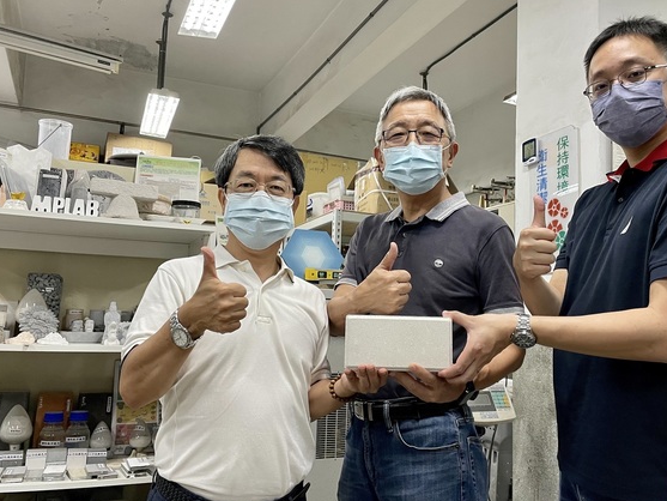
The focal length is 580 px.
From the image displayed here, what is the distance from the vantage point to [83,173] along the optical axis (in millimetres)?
2784

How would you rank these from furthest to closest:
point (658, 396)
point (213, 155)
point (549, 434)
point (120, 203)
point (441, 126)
point (213, 155) → point (120, 203) → point (549, 434) → point (441, 126) → point (658, 396)

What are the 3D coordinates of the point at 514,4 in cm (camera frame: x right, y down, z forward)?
(144, -196, 457)

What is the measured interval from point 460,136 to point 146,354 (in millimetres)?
6170

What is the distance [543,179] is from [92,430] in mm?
2302

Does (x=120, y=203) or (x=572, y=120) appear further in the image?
(x=120, y=203)

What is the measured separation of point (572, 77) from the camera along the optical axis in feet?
7.40

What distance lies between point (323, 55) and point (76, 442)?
152 inches

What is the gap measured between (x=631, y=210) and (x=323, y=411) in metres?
0.82

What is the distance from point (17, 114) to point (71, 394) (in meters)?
4.57

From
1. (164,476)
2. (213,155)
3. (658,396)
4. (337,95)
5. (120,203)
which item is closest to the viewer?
(658,396)

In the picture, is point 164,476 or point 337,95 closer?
point 164,476

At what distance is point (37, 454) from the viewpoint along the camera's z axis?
2.51 meters

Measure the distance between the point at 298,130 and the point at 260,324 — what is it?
518 centimetres

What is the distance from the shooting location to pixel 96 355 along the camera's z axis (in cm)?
289

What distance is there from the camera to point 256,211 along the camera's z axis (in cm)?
141

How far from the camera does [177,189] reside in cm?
324

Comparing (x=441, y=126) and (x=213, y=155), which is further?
(x=213, y=155)

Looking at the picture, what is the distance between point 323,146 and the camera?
708cm

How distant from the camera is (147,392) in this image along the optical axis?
1230 mm

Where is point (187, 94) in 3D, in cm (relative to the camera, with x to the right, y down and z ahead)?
(-169, -181, 686)

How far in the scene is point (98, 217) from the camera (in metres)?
2.56

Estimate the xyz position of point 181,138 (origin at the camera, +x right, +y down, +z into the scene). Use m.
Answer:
(-1.76, -1.30, 6.86)
